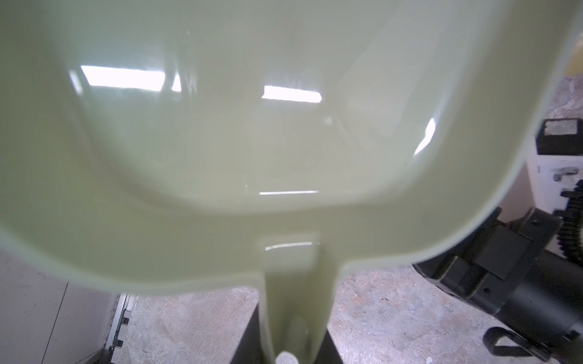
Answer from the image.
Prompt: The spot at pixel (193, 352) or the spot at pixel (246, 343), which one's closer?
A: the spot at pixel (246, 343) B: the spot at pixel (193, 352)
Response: A

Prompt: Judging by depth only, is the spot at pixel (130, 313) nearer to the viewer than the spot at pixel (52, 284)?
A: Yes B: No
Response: B

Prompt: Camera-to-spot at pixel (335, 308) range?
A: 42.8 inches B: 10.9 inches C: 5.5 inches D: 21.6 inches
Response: B

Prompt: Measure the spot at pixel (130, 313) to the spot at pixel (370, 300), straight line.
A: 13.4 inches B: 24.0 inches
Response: A

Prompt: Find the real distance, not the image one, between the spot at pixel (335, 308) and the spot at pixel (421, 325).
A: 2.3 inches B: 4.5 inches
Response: B

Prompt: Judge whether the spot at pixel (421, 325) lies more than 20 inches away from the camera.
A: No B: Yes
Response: A

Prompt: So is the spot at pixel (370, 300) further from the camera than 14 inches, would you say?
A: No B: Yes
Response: A

